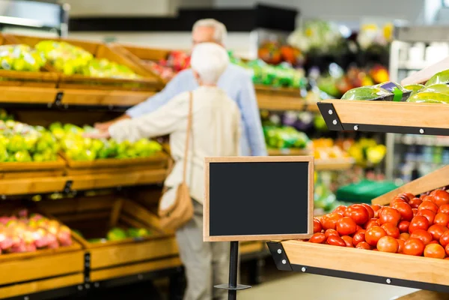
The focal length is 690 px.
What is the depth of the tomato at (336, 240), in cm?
235.9
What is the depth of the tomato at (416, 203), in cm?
265.2
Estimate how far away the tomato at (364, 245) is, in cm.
232.4
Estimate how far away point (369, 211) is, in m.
2.574
